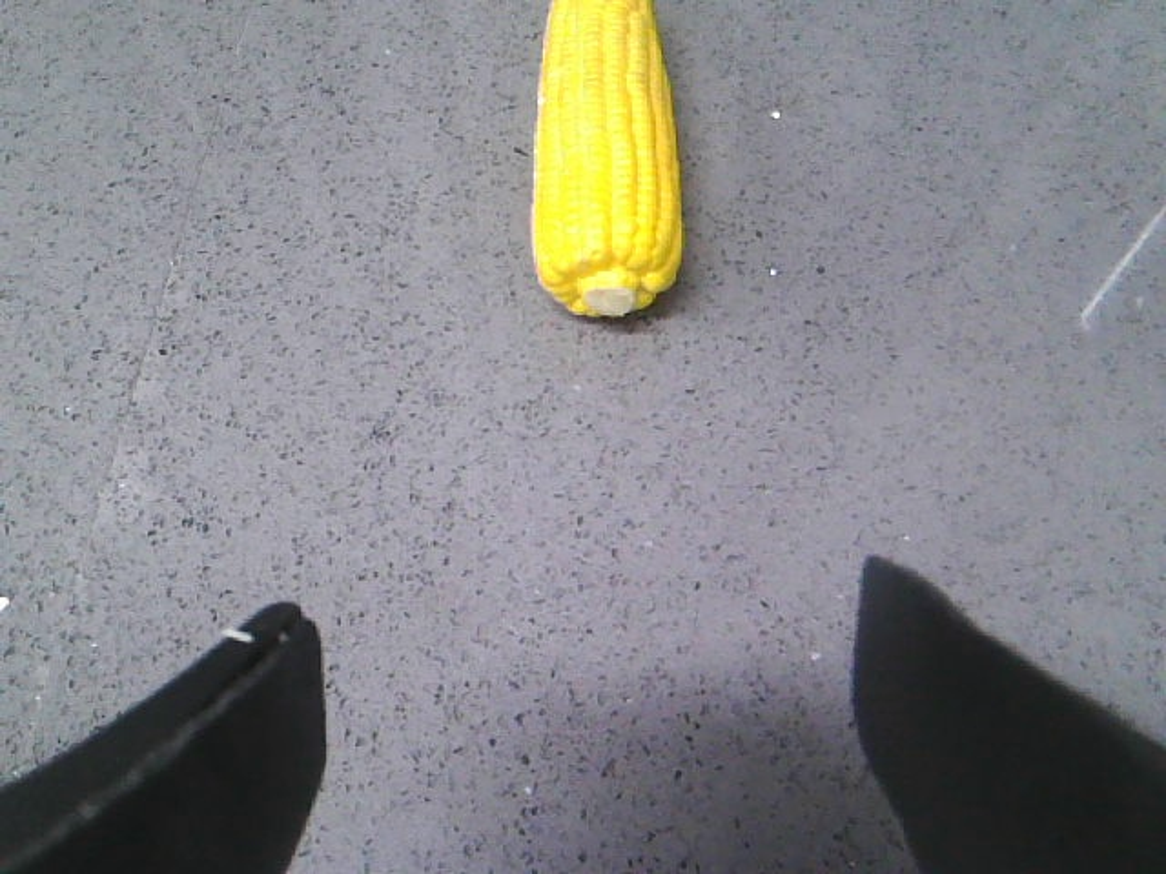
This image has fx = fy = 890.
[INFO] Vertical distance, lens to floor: 10 inches.
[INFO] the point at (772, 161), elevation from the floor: 0 inches.
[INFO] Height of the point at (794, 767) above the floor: 0 inches.
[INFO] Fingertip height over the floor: 6 inches.
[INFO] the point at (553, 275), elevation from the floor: 1 inch.
